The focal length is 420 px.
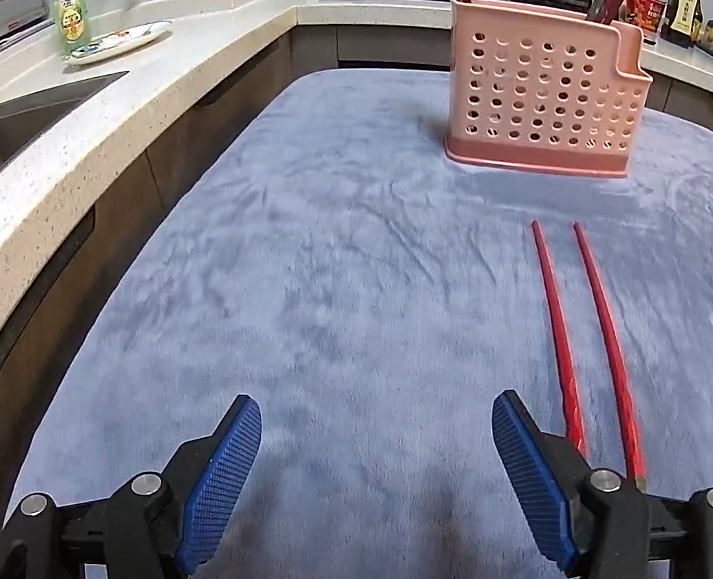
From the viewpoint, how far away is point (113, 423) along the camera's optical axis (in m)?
0.197

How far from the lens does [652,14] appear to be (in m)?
0.797

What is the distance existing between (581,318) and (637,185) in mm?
207

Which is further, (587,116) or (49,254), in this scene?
(587,116)

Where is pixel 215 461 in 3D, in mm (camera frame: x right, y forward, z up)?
(-33, 89, -40)

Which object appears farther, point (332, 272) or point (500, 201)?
point (500, 201)

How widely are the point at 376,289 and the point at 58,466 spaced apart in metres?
0.220

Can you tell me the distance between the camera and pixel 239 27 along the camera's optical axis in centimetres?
54.7

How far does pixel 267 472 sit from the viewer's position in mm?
182

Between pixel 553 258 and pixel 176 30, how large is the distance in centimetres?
70.9

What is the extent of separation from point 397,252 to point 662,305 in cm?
19.1

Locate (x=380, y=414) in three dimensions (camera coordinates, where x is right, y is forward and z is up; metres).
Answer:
(0.012, 0.202, -0.061)

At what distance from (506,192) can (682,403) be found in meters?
0.212

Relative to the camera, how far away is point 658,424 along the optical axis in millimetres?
179

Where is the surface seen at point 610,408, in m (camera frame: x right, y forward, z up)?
(0.135, 0.191, -0.065)

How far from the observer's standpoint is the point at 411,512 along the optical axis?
167 mm

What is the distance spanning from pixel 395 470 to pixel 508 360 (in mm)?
87

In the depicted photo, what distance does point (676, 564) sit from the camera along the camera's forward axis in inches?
2.21

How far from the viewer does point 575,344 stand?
221mm

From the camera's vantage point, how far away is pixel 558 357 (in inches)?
8.46

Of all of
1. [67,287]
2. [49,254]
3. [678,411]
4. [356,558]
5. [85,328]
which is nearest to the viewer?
[356,558]

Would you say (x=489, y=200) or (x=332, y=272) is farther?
(x=489, y=200)

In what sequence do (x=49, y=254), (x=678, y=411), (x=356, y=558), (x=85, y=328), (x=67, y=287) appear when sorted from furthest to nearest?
1. (x=85, y=328)
2. (x=67, y=287)
3. (x=49, y=254)
4. (x=678, y=411)
5. (x=356, y=558)
